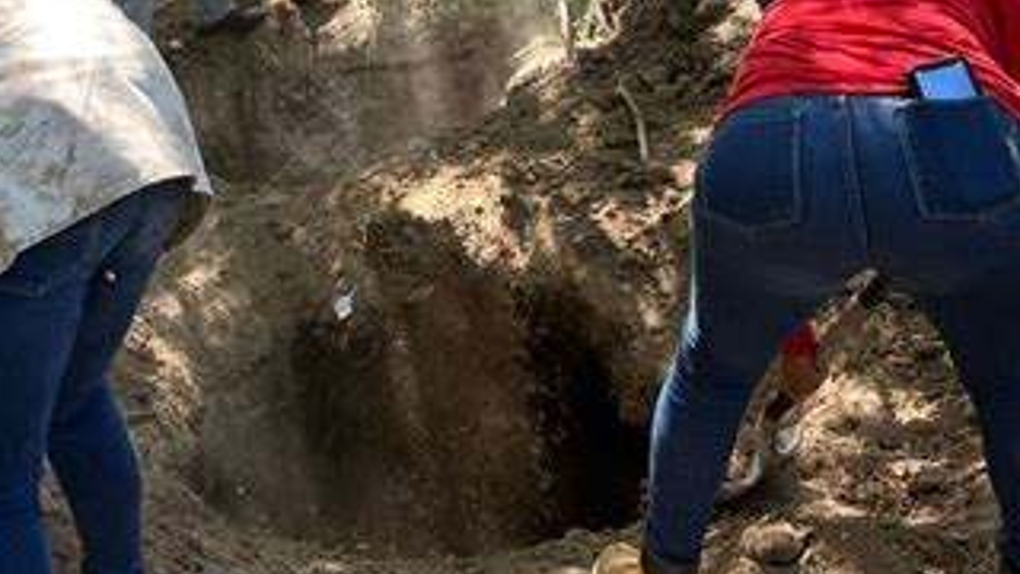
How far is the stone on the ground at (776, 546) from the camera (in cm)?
297.9
